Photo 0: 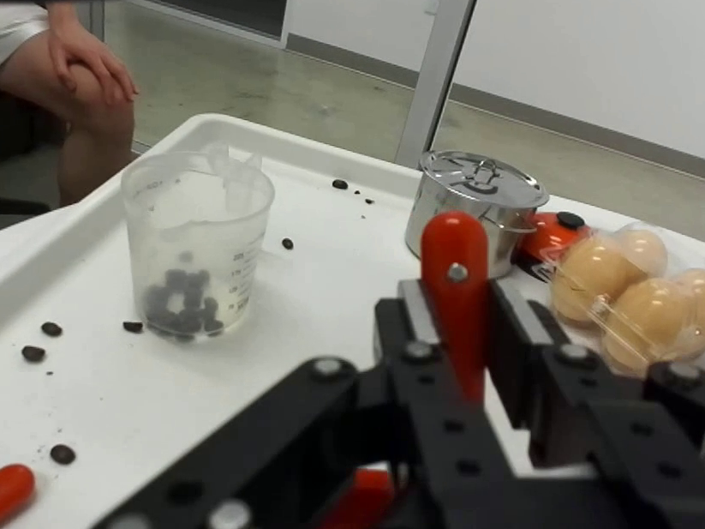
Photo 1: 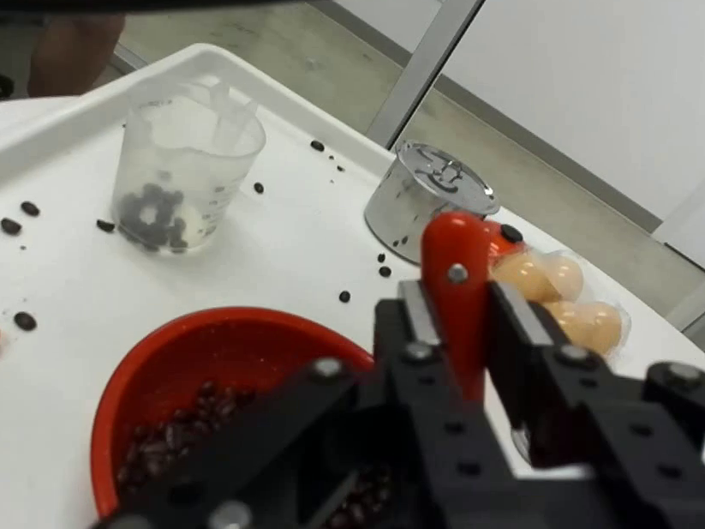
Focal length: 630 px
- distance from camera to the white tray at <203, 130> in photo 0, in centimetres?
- Roughly 55.3 centimeters.
